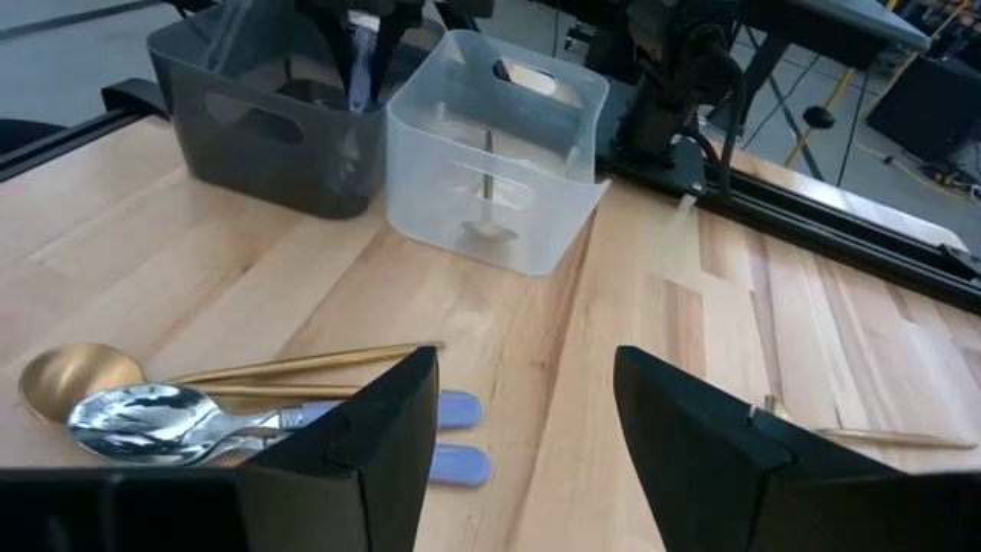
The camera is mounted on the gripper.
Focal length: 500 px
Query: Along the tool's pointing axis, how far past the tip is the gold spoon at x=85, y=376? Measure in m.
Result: 0.080
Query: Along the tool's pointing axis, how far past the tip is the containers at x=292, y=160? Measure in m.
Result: 0.216
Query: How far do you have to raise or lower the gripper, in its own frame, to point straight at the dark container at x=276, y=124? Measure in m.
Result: up by 0.039
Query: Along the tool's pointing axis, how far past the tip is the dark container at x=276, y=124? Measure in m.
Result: 0.207
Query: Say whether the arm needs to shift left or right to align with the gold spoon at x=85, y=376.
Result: left
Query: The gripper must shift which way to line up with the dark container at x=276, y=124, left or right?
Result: left
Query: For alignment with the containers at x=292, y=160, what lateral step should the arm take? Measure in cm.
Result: left by 13.2
